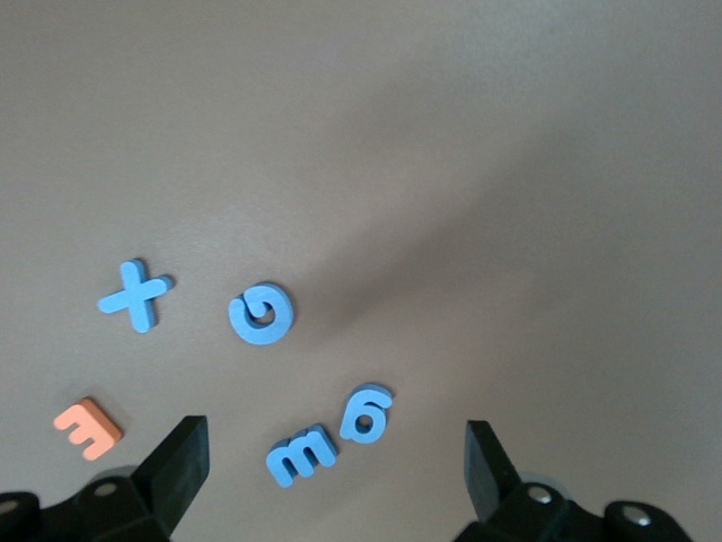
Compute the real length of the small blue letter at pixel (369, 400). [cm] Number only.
3.5
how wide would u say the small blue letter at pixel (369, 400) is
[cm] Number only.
2.3
